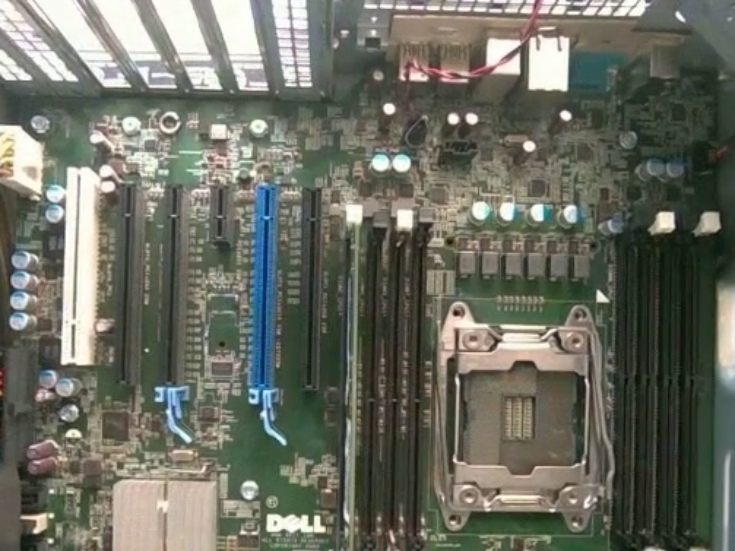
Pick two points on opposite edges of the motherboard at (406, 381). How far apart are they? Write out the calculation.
Physical span ~ 30.2 cm
Endpoints: (39, 386), (704, 377)
Apparent span = sqrt((704 - 39)**2 + (386 - 377)**2) = 665 px
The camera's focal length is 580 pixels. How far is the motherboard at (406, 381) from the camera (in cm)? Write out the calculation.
Distance from the camera = focal length * physical span / apparent span = 580 * 30.2 / 665 = 26.3 cm
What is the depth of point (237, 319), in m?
0.263
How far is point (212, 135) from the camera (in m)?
0.262
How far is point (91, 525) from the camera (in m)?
0.260
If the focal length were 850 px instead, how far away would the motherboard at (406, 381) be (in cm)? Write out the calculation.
Distance from the camera = focal length * physical span / apparent span = 850 * 30.2 / 665 = 38.6 cm
